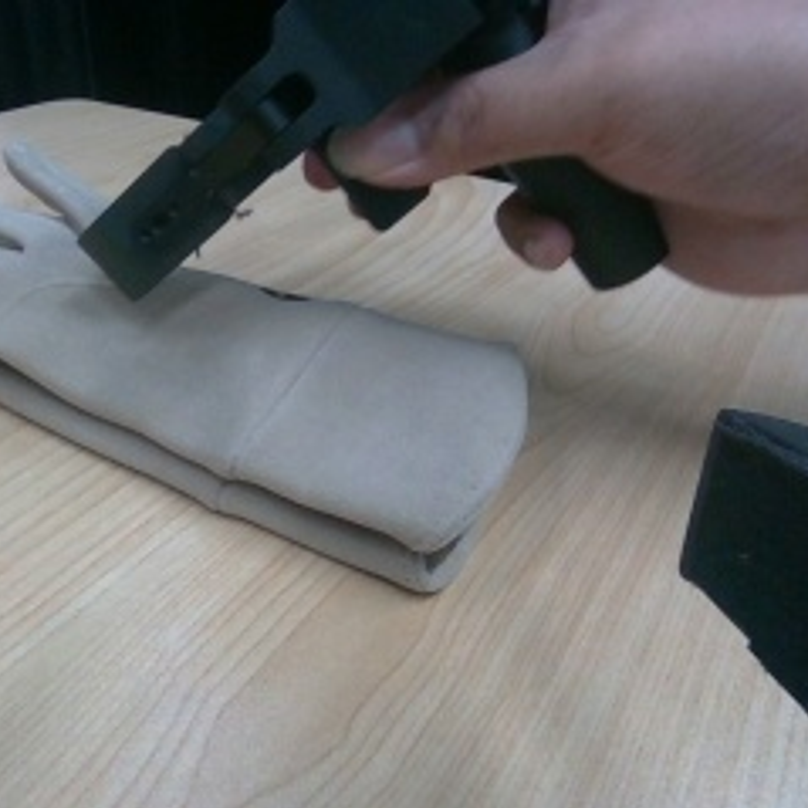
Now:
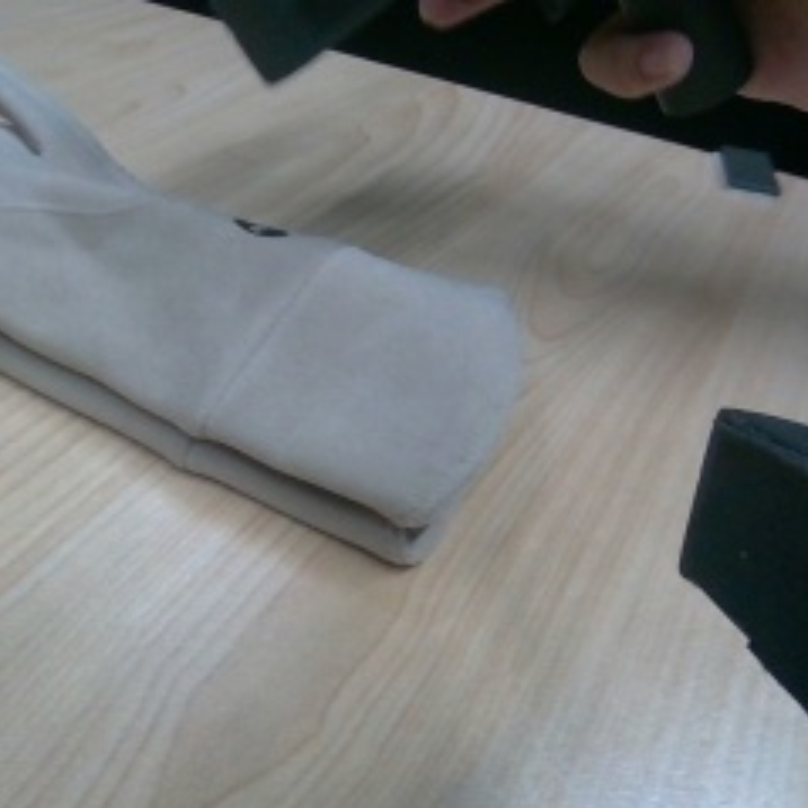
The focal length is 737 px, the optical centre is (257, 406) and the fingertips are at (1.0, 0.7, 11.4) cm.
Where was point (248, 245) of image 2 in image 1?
[273, 308]
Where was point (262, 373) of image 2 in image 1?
[286, 418]
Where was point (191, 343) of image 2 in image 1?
[221, 393]
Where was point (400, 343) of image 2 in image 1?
[413, 388]
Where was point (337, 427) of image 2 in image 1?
[356, 462]
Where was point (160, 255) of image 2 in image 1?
[194, 319]
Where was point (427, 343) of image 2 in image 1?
[438, 388]
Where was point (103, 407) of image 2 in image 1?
[142, 457]
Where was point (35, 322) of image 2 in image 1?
[81, 381]
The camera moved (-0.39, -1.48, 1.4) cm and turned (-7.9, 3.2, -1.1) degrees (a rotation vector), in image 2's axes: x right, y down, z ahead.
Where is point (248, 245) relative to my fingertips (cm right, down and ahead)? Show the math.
Same point in image 1: (273, 308)
Lens distortion: small
Corrected for the turn = (273, 308) rotated by (7.9, -3.2, 1.1) degrees = (235, 202)
Parallax in y = 202 − 245 = -43 px
Pixels from centre = 202 − 406 = -204 px
Depth = (focal length × move down − pixels from centre × move ahead) ÷ parallax = (737 × (-1.48) − (-204) × 1.4) ÷ (-43) = (-1090.76 − (-285.6)) ÷ (-43) = -805.16 ÷ (-43) = 18.7 cm
Right of the camera = (x − centre x) × depth ÷ focal length = (248 − 257) × 18.7 ÷ 737 = -0.2 cm
Down from the camera = (y − centre y) × depth ÷ focal length = (245 − 406) × 18.7 ÷ 737 = -4.1 cm
From the fingertips = (right, down, depth) − fingertips = (-0.2, -4.1, 18.7) − (1.0, 0.7, 11.4) = (-1.2, -4.8, 7.3) cm
Between the fingers? no
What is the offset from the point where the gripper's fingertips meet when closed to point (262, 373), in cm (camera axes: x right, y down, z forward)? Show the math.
Same point in image 1: (286, 418)
Lens distortion: small
Corrected for the turn = (286, 418) rotated by (7.9, -3.2, 1.1) degrees = (246, 316)
Parallax in y = 316 − 373 = -57 px
Pixels from centre = 316 − 406 = -90 px
Depth = (focal length × move down − pixels from centre × move ahead) ÷ parallax = (737 × (-1.48) − (-90) × 1.4) ÷ (-57) = (-1090.76 − (-126)) ÷ (-57) = -964.76 ÷ (-57) = 16.9 cm
Right of the camera = (x − centre x) × depth ÷ focal length = (262 − 257) × 16.9 ÷ 737 = 0.1 cm
Down from the camera = (y − centre y) × depth ÷ focal length = (373 − 406) × 16.9 ÷ 737 = -0.8 cm
From the fingertips = (right, down, depth) − fingertips = (0.1, -0.8, 16.9) − (1.0, 0.7, 11.4) = (-0.9, -1.5, 5.5) cm
Between the fingers? no
